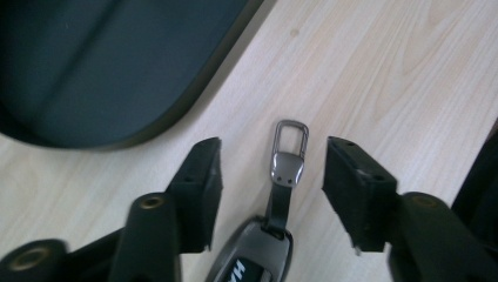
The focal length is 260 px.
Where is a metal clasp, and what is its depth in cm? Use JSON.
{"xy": [288, 161], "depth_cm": 15.8}
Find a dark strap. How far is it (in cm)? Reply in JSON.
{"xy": [278, 202], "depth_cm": 15.3}
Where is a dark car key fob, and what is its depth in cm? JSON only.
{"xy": [253, 261], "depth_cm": 14.3}
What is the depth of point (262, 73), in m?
0.173
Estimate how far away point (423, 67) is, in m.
0.177
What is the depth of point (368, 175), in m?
0.073
